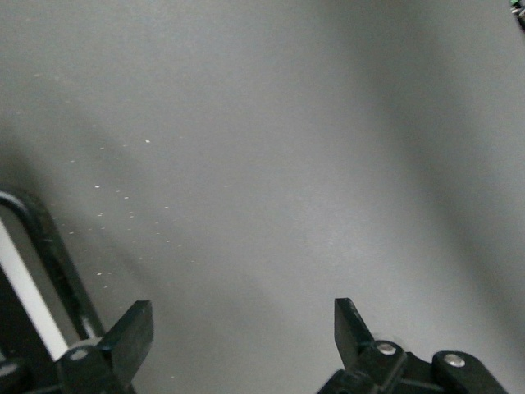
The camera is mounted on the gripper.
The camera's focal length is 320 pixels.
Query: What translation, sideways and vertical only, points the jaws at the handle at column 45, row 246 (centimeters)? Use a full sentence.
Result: The gripper is lined up with the handle at column 45, row 246 once it moves 12.0 cm left and 3.3 cm up.
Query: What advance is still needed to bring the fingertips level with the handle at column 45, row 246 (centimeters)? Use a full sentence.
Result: Only counting the approach direction, the handle at column 45, row 246 is forward of the fingertip plane by 2.6 cm.
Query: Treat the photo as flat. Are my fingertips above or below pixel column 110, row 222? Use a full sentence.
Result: In the photo, the fingertips are below pixel column 110, row 222.
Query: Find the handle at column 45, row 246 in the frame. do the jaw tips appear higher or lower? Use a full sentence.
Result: In the frame, the jaw tips appear lower than the handle at column 45, row 246.
